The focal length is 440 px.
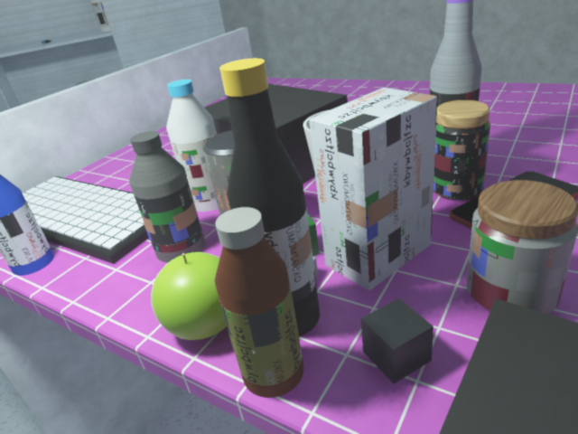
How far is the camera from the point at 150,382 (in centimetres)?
108.8

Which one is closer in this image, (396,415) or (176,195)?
(396,415)

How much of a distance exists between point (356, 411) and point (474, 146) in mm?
328

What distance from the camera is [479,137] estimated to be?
0.493 meters

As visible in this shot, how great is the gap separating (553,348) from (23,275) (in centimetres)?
55.5

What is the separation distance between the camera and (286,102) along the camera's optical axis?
650 mm

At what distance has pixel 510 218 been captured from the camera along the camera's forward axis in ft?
1.078

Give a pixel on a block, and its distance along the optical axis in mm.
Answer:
(396, 340), 321 mm

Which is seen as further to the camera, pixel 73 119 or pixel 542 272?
pixel 73 119

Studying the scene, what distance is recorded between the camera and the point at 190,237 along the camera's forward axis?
19.77 inches

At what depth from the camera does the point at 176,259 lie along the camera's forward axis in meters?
0.389

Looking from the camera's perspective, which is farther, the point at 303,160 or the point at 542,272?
the point at 303,160

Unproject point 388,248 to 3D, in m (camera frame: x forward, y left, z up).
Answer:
(0.420, -0.096, -0.030)

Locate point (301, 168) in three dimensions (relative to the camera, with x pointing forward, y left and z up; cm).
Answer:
(62.1, -1.7, 6.9)

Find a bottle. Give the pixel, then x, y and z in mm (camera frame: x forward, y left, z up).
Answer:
(257,306), at (289, 21, -59)

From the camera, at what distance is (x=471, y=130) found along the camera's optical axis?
49.0 cm

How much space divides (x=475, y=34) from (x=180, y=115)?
94.70 inches

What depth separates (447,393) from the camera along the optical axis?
1.054 feet

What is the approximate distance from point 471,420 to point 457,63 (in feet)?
1.323
